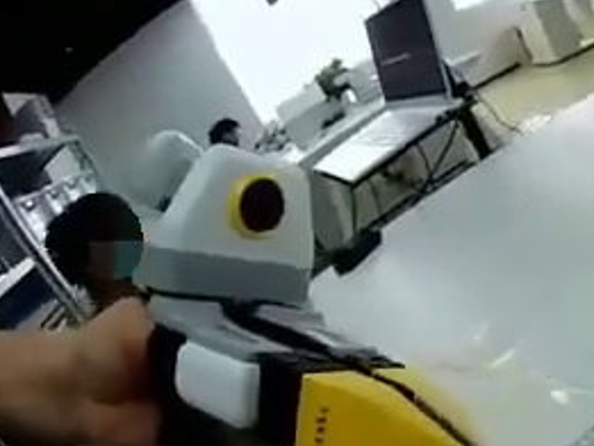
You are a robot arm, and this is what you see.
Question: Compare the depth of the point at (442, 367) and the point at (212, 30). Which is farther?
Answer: the point at (212, 30)

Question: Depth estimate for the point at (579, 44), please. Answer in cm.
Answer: 396 centimetres

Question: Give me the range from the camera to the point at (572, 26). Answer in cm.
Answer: 392 centimetres

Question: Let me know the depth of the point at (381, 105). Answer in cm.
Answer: 232 centimetres

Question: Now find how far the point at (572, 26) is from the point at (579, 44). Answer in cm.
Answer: 20 centimetres

